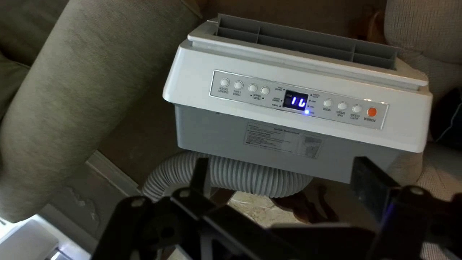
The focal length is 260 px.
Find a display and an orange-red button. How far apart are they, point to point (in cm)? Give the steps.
Display: pixel (296, 98), depth: about 47.6 cm
Orange-red button: pixel (373, 110), depth: about 47.5 cm
Offset in the image plane: about 13.9 cm
Depth offset = 47.6 - 47.5 = 0.1 cm
Distance = sqrt(offset in the image plane^2 + depth offset^2) = sqrt(13.9^2 + 0.1^2) = 13.9 cm
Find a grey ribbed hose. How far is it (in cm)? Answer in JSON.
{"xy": [236, 175], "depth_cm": 79.7}
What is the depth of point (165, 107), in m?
1.39
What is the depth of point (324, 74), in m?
0.47
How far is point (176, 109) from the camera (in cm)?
52.5
